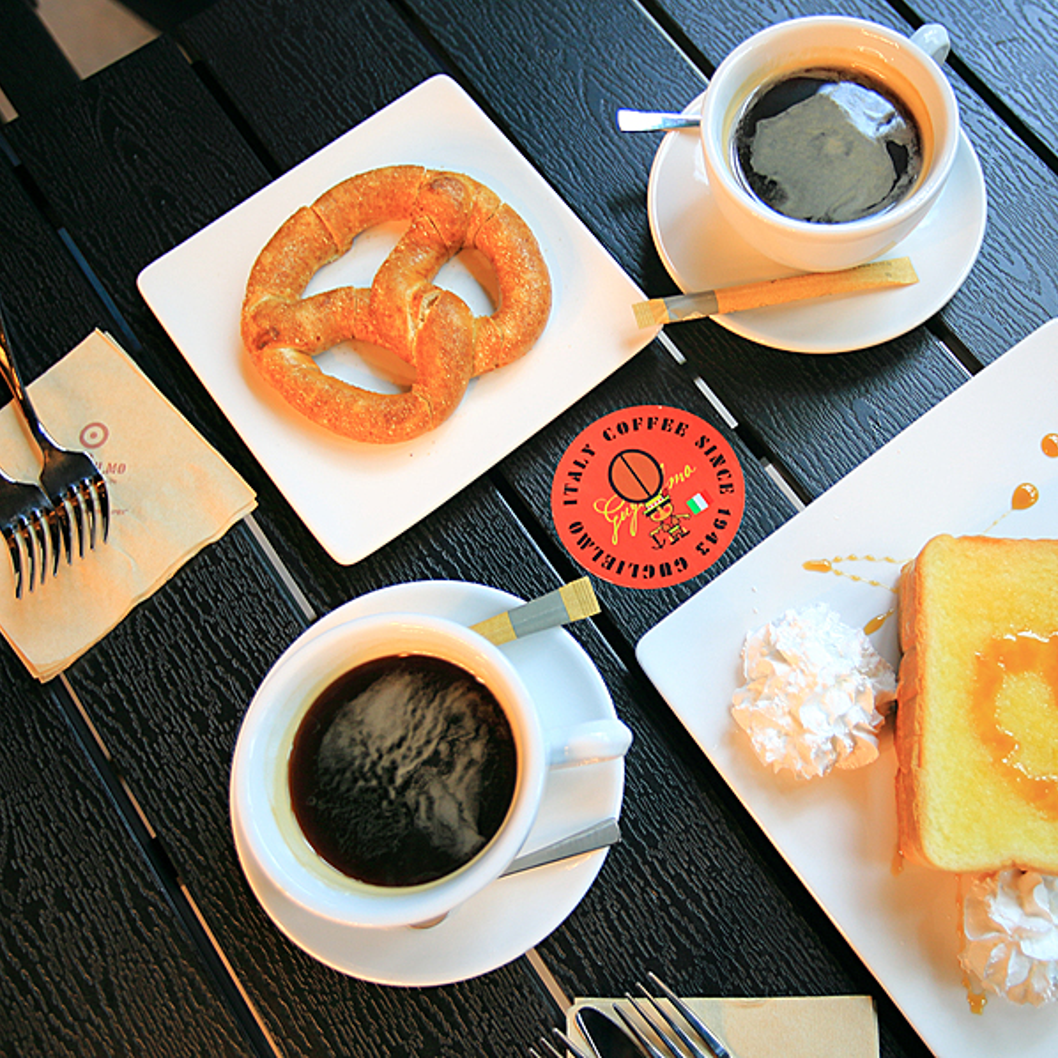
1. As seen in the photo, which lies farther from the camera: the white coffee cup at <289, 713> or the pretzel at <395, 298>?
The pretzel.
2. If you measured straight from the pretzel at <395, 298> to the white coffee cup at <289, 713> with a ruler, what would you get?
17.4 centimeters.
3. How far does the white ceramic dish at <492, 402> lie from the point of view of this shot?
45.0 centimeters.
